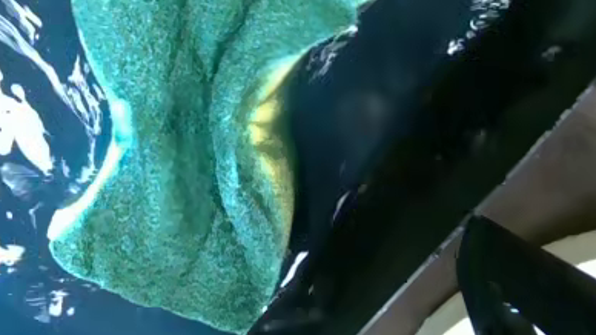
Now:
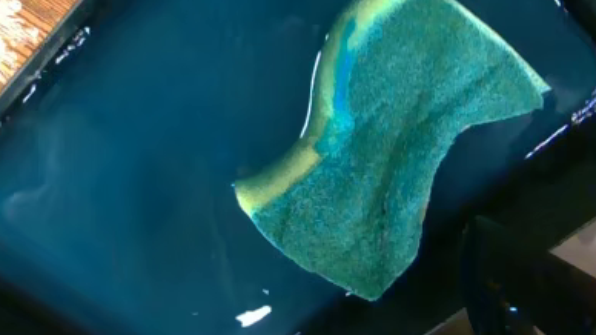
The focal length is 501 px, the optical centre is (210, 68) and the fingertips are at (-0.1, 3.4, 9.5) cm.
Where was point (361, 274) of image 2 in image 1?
[218, 299]
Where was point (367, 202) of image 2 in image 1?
[167, 202]
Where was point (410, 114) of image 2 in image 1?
[172, 67]
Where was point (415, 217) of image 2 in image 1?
[251, 210]
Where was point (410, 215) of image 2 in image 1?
[238, 209]
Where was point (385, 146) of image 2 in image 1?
[151, 122]
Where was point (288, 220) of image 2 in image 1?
[93, 242]
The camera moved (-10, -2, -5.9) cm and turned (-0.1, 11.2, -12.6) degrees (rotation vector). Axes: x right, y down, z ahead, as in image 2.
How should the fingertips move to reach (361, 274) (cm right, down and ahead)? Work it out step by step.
Match in image 1: (218, 299)
Lens distortion: small
With the camera's turn undone = (218, 299) rotated by (0.1, -11.2, 12.6) degrees = (68, 289)
Shift in x = 68 - 361 = -293 px
Pixels from centre = 68 - 210 = -142 px
Depth = (focal length * move right - pixels from centre * move ahead) / shift = (501 * (-10) - (-142) * (-5.9)) / (-293) = (-5010 - 837.8) / (-293) = -5847.8 / (-293) = 20.0 cm
Right of the camera = (x - centre x) * depth / focal length = (361 - 210) * 20.0 / 501 = 6.0 cm
Down from the camera = (y - centre y) * depth / focal length = (274 - 68) * 20.0 / 501 = 8.2 cm
From the fingertips = (right, down, depth) - fingertips = (6.0, 8.2, 20.0) - (-0.1, 3.4, 9.5) = (6.1, 4.8, 10.5) cm
Is that point where the fingertips would close? no
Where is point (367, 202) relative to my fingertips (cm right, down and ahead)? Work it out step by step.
Match in image 1: (167, 202)
Lens distortion: small
With the camera's turn undone = (167, 202) rotated by (0.1, -11.2, 12.6) degrees = (36, 183)
Shift in x = 36 - 367 = -331 px
Pixels from centre = 36 - 210 = -174 px
Depth = (focal length * move right - pixels from centre * move ahead) / shift = (501 * (-10) - (-174) * (-5.9)) / (-331) = (-5010 - 1026.6) / (-331) = -6036.6 / (-331) = 18.2 cm
Right of the camera = (x - centre x) * depth / focal length = (367 - 210) * 18.2 / 501 = 5.7 cm
Down from the camera = (y - centre y) * depth / focal length = (202 - 68) * 18.2 / 501 = 4.9 cm
From the fingertips = (right, down, depth) - fingertips = (5.7, 4.9, 18.2) - (-0.1, 3.4, 9.5) = (5.8, 1.5, 8.7) cm
Is that point where the fingertips would close? no
